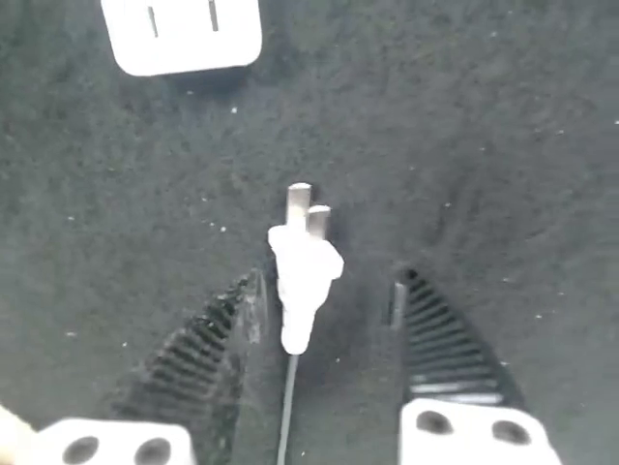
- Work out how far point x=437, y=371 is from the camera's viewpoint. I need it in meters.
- 0.091 m
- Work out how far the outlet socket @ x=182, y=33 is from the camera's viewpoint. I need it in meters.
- 0.098 m
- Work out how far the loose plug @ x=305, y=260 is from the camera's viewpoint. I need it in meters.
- 0.119 m
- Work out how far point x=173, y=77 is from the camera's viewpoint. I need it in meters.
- 0.108 m
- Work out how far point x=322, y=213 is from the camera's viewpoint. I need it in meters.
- 0.126 m
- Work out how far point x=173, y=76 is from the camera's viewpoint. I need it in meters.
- 0.108 m
